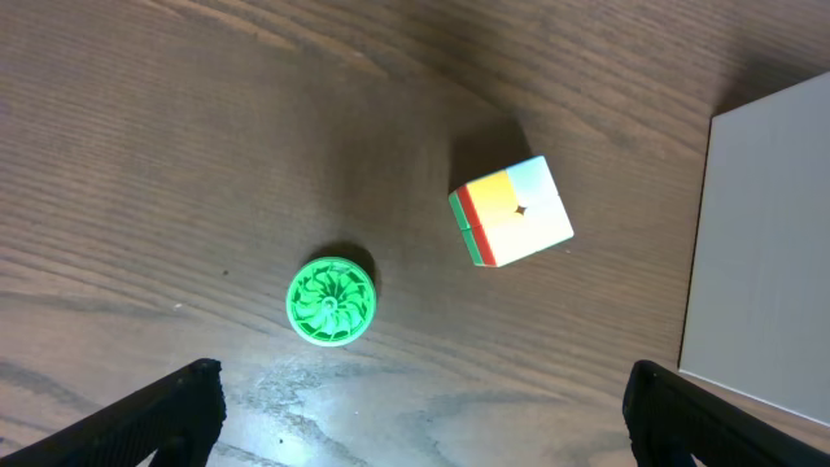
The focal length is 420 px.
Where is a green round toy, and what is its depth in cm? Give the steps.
Pixel: (330, 299)
Edge pixels: (287, 301), (375, 301)
Size in pixels = 375 - 287 = 88 px
Physical size: about 5.0 cm
Distance from the camera = focal length * physical size / size in pixels = 420 * 5.0 / 88 = 23.9 cm
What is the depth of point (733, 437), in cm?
6.4
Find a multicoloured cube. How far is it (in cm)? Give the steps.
Pixel: (509, 209)
Edge pixels: (494, 172), (526, 254)
Size in pixels = sqrt((526 - 494)^2 + (254 - 172)^2) = 88 px
Physical size: about 4.9 cm
Distance from the camera = focal length * physical size / size in pixels = 420 * 4.9 / 88 = 23.4 cm
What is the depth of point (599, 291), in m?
0.291
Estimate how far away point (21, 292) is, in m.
0.246
